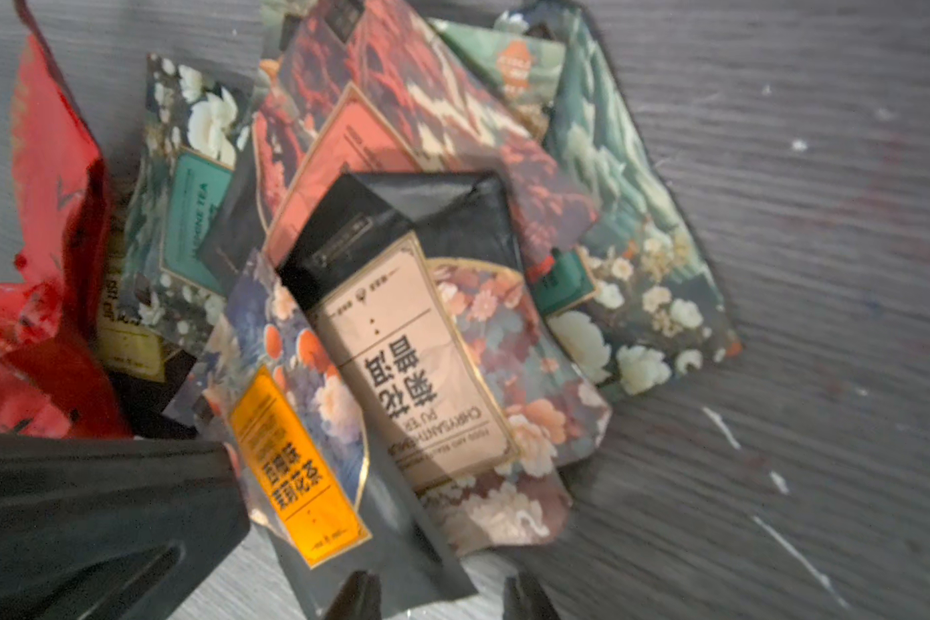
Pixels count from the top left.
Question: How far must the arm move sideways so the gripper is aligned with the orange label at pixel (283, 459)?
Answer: 4.2 cm left.

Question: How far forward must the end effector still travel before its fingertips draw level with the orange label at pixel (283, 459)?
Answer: 2.1 cm.

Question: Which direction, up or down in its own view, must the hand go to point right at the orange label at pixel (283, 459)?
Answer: Up.

